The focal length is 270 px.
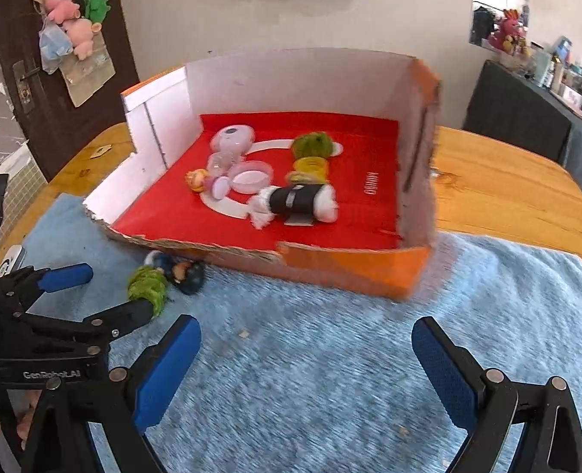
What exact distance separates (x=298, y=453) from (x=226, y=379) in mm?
59

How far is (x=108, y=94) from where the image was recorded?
1.039 metres

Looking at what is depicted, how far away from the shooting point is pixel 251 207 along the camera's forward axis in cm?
20.5

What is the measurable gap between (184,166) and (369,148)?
0.697 ft

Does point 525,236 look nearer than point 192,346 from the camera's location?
No

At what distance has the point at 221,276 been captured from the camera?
0.180 metres

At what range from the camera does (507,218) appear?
0.198 metres

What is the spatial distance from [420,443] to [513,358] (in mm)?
84

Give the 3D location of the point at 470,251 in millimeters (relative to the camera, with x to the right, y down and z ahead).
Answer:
(133, 11, 165)

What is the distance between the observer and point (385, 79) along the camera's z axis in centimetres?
22.7

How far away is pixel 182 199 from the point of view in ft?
0.797

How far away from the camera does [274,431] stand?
4.44 inches

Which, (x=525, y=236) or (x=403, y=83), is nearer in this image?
(x=525, y=236)

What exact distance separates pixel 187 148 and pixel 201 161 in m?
0.052

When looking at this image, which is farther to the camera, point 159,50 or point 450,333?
point 159,50

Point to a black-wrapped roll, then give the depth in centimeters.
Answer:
(296,201), 19.0 centimeters

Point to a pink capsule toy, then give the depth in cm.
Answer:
[234,137], 27.1 cm

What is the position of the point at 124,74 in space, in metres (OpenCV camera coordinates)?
(-0.977, -0.940, 1.097)

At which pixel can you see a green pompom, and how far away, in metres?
(313, 143), 0.243 metres

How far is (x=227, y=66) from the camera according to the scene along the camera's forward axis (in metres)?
0.267

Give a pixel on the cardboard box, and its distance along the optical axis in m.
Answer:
(418, 253), 0.116 m
